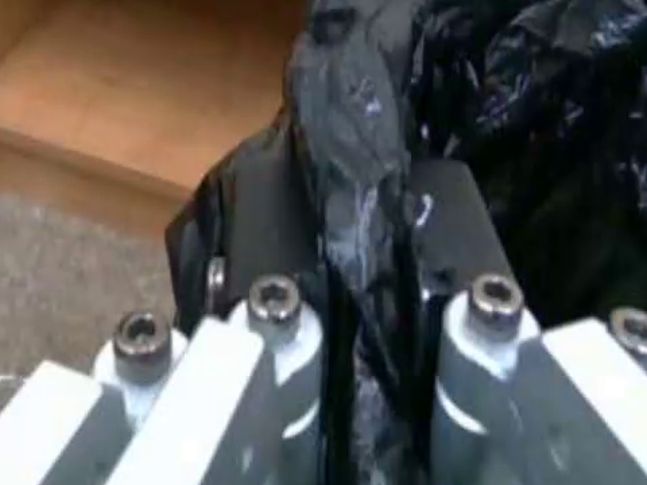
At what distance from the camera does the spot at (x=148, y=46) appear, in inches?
23.6 in.
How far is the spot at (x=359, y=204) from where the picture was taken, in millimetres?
That's 100 mm.
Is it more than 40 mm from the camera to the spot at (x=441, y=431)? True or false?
True.
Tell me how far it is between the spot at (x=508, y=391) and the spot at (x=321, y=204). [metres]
Roughly 0.033 m.
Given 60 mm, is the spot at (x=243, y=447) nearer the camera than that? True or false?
False.
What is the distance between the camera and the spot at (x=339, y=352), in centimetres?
It's 10.0 cm away.
